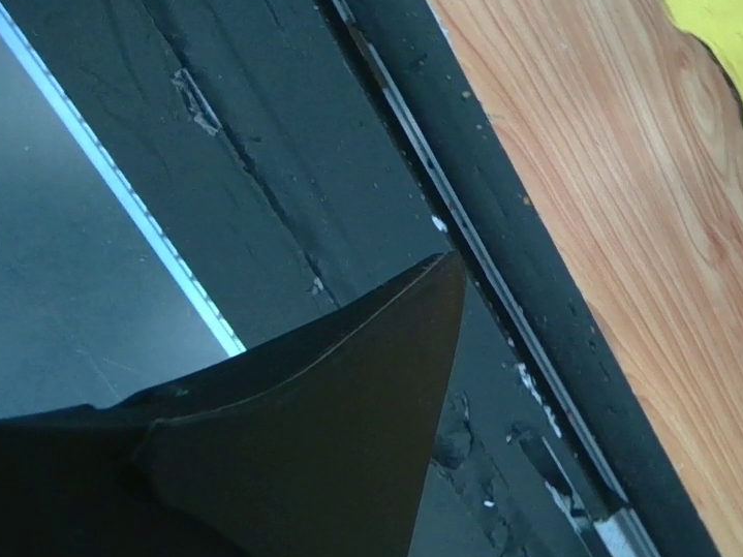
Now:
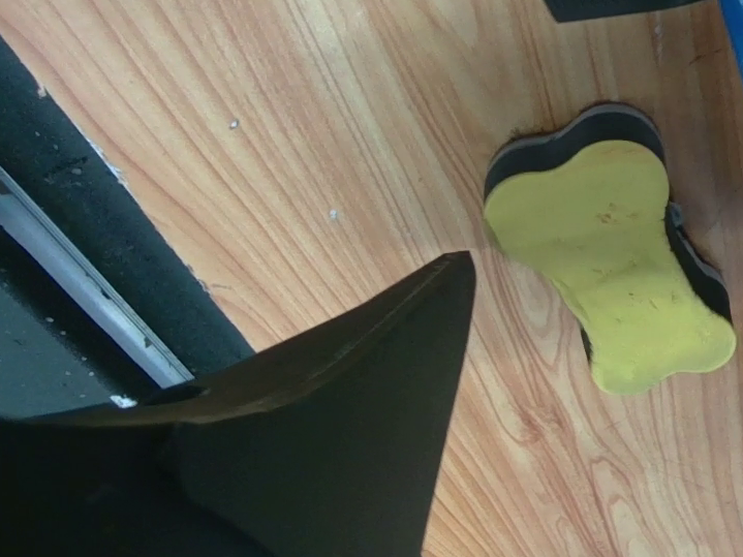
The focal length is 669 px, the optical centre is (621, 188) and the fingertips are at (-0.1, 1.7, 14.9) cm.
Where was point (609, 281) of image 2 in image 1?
out of view
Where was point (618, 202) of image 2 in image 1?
out of view
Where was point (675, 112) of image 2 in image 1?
out of view
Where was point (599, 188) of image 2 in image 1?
out of view
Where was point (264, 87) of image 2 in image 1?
out of view
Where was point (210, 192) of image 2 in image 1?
[494, 40]
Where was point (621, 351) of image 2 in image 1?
out of view
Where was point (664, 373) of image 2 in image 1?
out of view
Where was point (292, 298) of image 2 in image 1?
[540, 122]
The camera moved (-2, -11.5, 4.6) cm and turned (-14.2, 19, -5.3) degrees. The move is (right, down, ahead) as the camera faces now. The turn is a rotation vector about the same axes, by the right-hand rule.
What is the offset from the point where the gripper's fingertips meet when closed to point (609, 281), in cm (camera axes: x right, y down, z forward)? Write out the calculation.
In image 1: out of view, so can't triangulate
Depth by eye ≈ 14.3 cm
Right of the camera = (x - centre x) * depth / focal length = (609 - 621) * 14.3 / 669 = -0.3 cm
Down from the camera = (y - centre y) * depth / focal length = (281 - 188) * 14.3 / 669 = 2.0 cm
Offset = (right, down, depth) - fingertips = (-0.3, 2.0, 14.3) - (-0.1, 1.7, 14.9) = (-0.2, 0.3, -0.6) cm
Is that point where the fingertips would close? yes
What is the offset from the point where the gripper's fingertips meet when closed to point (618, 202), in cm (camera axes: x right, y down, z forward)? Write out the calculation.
In image 1: out of view, so can't triangulate
Depth by eye ≈ 13.0 cm
Right of the camera = (x - centre x) * depth / focal length = (618 - 621) * 13.0 / 669 = -0.1 cm
Down from the camera = (y - centre y) * depth / focal length = (202 - 188) * 13.0 / 669 = 0.3 cm
Offset = (right, down, depth) - fingertips = (-0.1, 0.3, 13.0) - (-0.1, 1.7, 14.9) = (0.0, -1.4, -1.9) cm
Is that point where the fingertips would close? no
